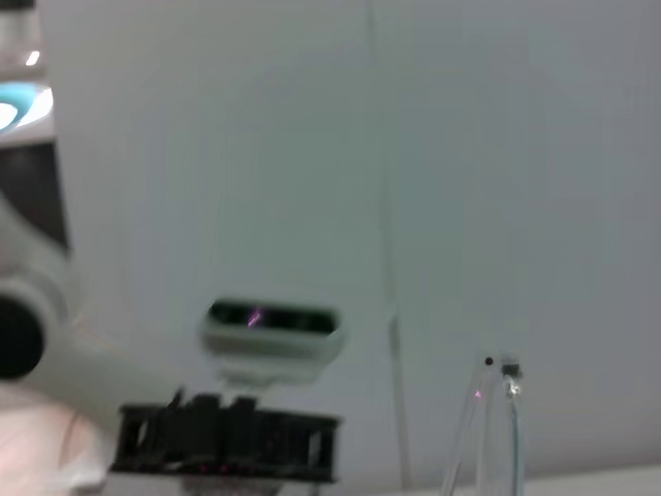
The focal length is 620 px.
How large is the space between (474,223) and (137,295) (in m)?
0.43

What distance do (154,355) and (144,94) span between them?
32.6cm

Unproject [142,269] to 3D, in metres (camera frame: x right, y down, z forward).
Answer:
(-0.246, 0.025, 0.791)

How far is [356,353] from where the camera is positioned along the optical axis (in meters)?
0.80

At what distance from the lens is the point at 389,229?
2.592ft

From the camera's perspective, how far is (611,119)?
775mm

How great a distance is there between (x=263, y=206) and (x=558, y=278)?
0.38 meters

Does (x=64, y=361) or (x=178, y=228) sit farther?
(x=178, y=228)

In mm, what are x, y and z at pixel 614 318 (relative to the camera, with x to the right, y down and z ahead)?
(350, 88, 798)

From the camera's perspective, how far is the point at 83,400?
41.2 centimetres

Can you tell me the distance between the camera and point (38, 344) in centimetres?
38.6

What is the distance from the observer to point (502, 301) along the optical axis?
31.41 inches

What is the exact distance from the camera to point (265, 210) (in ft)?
2.58

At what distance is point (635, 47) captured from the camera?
0.76 metres

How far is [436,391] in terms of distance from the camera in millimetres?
805

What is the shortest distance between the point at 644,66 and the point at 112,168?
2.182 ft

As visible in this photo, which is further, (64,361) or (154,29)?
(154,29)

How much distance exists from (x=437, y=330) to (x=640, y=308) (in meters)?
0.26

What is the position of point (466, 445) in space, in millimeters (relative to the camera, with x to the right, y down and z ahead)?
(166, 253, 810)

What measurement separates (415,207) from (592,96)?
0.827 feet
